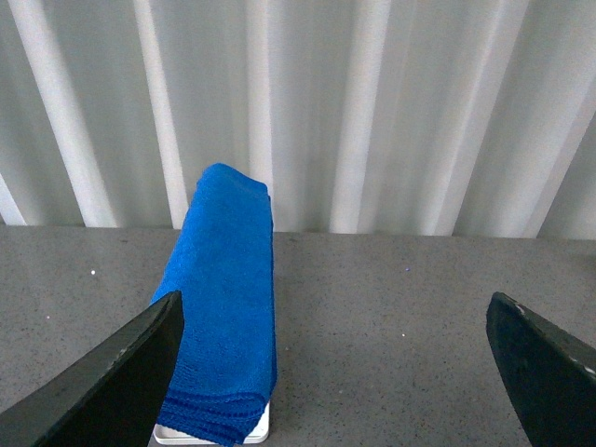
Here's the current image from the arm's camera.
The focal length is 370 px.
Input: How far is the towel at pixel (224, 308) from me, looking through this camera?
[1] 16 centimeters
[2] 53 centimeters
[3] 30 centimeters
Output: [3] 30 centimeters
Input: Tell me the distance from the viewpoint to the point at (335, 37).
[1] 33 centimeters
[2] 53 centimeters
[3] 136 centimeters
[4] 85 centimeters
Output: [2] 53 centimeters
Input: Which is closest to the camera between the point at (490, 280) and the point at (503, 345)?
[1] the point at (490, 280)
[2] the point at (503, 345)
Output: [2] the point at (503, 345)
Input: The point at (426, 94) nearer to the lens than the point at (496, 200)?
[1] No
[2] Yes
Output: [2] Yes
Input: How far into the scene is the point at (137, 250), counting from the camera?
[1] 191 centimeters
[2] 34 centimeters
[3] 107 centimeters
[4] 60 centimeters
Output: [4] 60 centimeters
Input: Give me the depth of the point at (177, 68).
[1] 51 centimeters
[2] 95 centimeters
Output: [1] 51 centimeters
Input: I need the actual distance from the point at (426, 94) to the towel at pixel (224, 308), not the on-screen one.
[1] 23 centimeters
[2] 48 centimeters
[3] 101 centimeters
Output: [2] 48 centimeters
